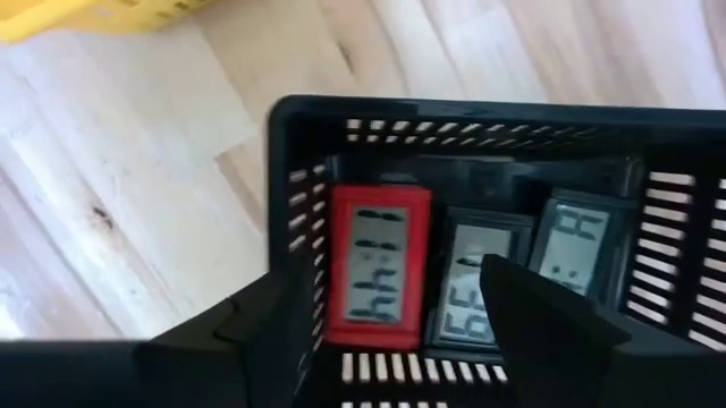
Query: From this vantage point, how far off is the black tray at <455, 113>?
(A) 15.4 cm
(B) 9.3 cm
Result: (B) 9.3 cm
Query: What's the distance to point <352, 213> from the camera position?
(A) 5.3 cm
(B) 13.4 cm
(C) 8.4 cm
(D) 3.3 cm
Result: (B) 13.4 cm
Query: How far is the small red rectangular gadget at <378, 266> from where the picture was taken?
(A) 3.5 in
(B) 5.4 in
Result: (B) 5.4 in
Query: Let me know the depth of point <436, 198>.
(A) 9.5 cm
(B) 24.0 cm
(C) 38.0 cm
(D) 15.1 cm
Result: (D) 15.1 cm
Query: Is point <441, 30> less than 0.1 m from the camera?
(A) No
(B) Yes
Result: (A) No
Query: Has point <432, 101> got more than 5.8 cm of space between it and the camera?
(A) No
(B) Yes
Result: (B) Yes
